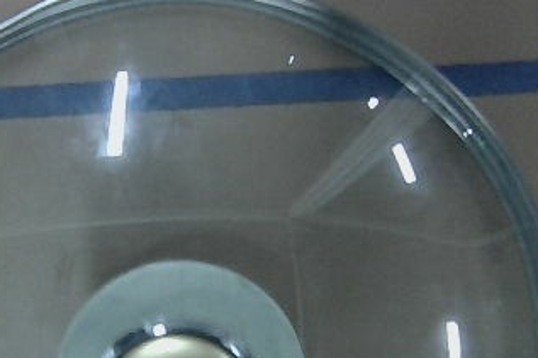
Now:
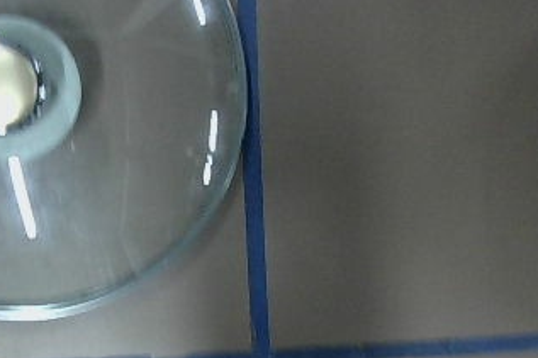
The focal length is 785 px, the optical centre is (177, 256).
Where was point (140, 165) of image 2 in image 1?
out of view
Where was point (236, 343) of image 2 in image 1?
out of view
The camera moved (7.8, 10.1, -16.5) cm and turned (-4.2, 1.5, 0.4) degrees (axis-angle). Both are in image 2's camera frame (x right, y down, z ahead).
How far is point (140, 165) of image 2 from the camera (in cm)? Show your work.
Same point in image 1: out of view, so can't triangulate
Estimated depth ≈ 42.6 cm
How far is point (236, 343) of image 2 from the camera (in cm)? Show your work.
Same point in image 1: out of view, so can't triangulate
Estimated depth ≈ 44.0 cm
